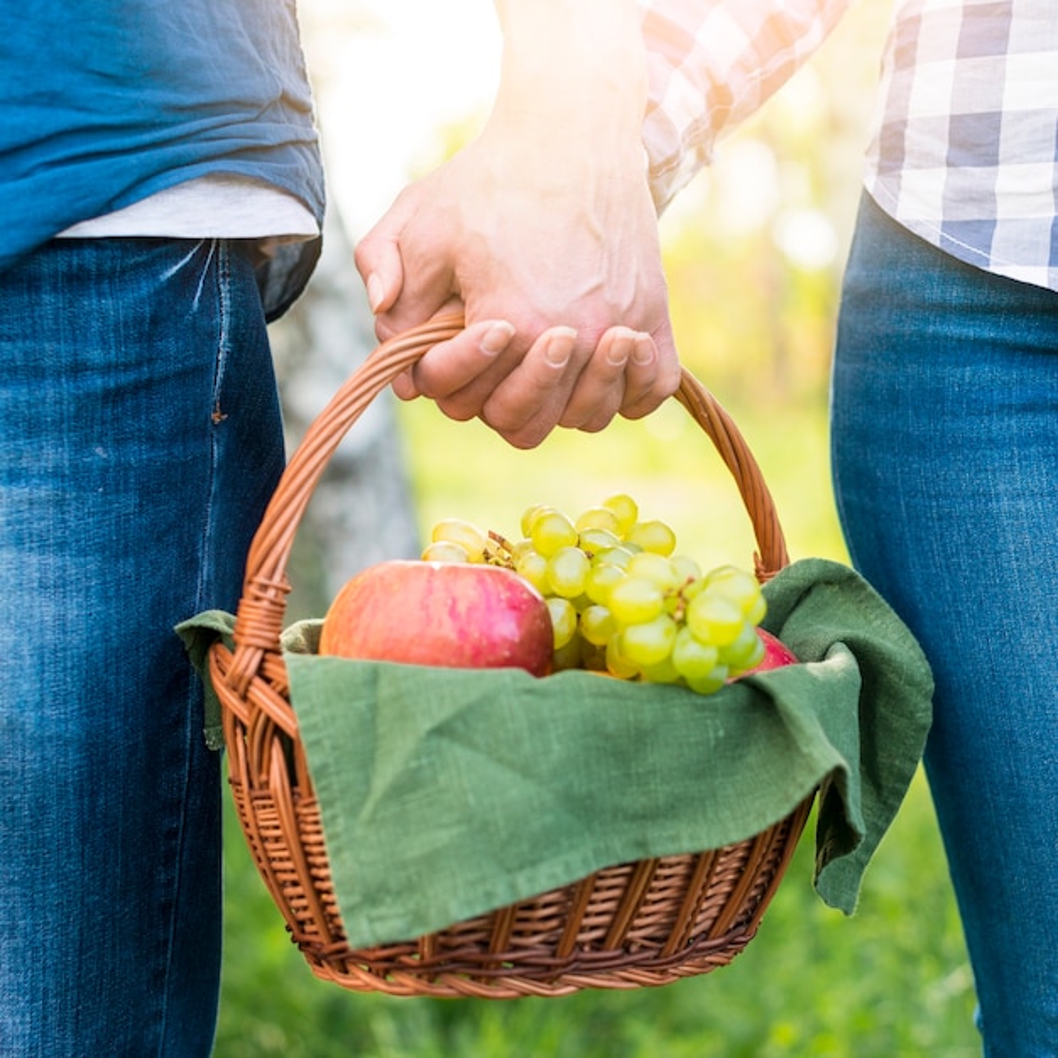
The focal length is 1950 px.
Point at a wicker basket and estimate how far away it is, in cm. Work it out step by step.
Position in the image: (529, 932)
Edge pixels: (256, 536), (646, 982)
Apparent span = sqrt((646 - 256)**2 + (982 - 536)**2) = 592 px
Actual span ~ 21.3 cm
Distance = focal length * actual span / apparent span = 1950 * 21.3 / 592 = 70.2 cm
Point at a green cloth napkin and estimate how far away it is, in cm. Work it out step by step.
Position in the image: (604, 763)
Edge pixels: (320, 803), (928, 712)
Apparent span = sqrt((928 - 320)**2 + (803 - 712)**2) = 615 px
Actual span ~ 21.2 cm
Distance = focal length * actual span / apparent span = 1950 * 21.2 / 615 = 67.2 cm
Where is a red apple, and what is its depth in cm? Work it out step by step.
Position in the image: (440, 617)
Edge pixels: (328, 610), (550, 624)
Apparent span = sqrt((550 - 328)**2 + (624 - 610)**2) = 222 px
Actual span ~ 7.9 cm
Distance = focal length * actual span / apparent span = 1950 * 7.9 / 222 = 69.4 cm
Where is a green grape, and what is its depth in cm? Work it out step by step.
Position in the image: (739, 590)
Edge pixels: (712, 570), (764, 612)
Apparent span = sqrt((764 - 712)**2 + (612 - 570)**2) = 67 px
Actual span ~ 2.4 cm
Distance = focal length * actual span / apparent span = 1950 * 2.4 / 67 = 69.9 cm
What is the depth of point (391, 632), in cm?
69.5
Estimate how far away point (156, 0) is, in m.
0.71
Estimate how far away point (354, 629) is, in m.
0.70
